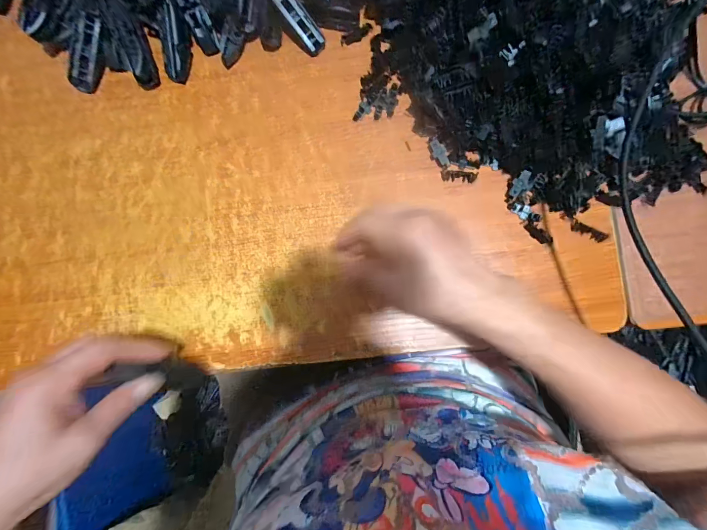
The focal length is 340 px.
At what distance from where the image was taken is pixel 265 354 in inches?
13.35

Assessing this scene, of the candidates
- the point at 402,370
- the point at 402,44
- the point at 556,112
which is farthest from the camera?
the point at 402,370

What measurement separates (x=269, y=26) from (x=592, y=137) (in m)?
0.34

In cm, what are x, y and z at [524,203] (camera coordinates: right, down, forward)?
(17.4, -6.2, 33.9)

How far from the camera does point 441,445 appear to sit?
249 mm

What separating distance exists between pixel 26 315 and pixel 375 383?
371mm

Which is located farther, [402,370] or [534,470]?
[402,370]

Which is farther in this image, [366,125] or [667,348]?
[667,348]

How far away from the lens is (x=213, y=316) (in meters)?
0.35

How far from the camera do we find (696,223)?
327 millimetres

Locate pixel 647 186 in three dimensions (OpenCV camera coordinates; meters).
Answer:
(0.295, -0.078, 0.329)

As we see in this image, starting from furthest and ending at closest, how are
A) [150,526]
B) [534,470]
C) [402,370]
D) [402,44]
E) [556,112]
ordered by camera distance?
[150,526] > [402,370] > [402,44] > [556,112] > [534,470]

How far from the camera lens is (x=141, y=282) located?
0.36 metres

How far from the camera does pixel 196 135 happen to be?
1.220 feet

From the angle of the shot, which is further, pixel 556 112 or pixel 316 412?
pixel 316 412

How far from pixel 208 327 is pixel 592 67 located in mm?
422

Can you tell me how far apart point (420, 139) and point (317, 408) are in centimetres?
31.4

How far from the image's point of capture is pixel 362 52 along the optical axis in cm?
36.8

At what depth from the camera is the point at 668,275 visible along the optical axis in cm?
33.1

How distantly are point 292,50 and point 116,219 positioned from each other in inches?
10.05

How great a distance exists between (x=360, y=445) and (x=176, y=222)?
0.28 metres

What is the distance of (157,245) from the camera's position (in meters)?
0.36

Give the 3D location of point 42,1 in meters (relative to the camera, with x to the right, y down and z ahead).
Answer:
(-0.309, -0.263, 0.363)
